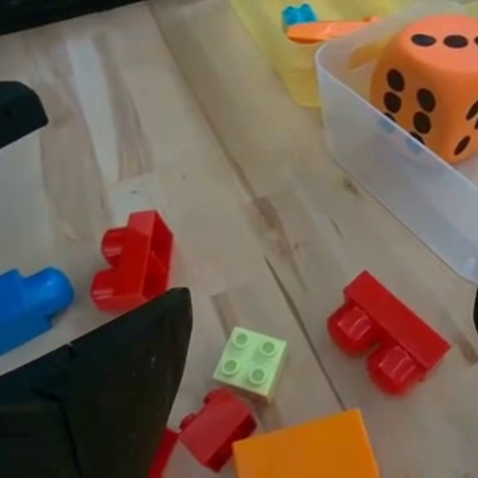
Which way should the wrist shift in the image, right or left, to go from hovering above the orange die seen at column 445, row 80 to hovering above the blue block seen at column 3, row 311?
left

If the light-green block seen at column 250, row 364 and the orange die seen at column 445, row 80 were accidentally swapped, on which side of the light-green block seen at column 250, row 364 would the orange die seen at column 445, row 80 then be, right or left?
left

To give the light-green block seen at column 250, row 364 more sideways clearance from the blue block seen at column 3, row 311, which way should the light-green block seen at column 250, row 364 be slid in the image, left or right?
right

